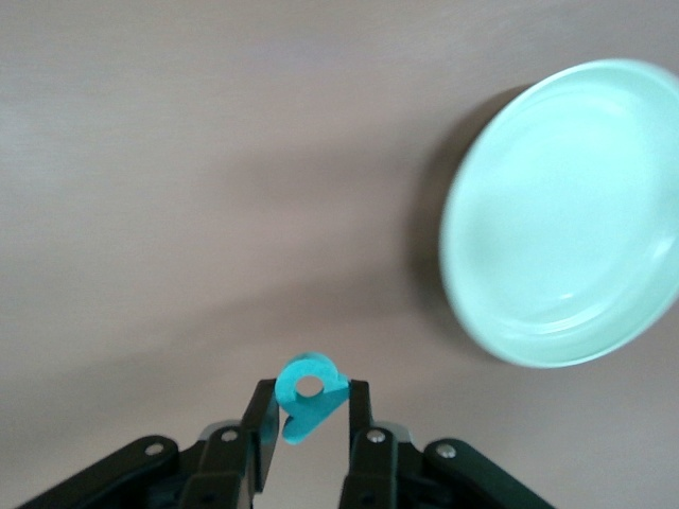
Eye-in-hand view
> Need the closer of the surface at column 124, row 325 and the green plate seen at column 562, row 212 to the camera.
surface at column 124, row 325
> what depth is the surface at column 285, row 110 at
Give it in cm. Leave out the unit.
22.9
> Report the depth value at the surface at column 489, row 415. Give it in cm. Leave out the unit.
31.5
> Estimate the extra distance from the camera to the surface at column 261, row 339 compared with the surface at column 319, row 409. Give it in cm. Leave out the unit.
11.1
